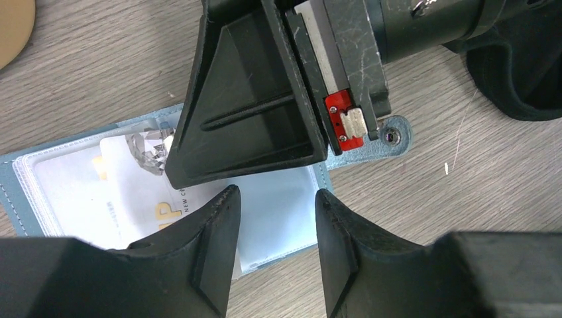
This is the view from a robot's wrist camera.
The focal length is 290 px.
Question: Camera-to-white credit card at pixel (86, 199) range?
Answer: Roughly 13.2 cm.

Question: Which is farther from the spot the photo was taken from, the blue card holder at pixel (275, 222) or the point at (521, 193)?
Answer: The point at (521, 193).

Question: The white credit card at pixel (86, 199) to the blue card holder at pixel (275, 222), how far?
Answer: Roughly 9.6 cm.

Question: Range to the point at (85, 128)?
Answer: Roughly 14.5 cm.

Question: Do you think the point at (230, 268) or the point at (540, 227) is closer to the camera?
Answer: The point at (230, 268).

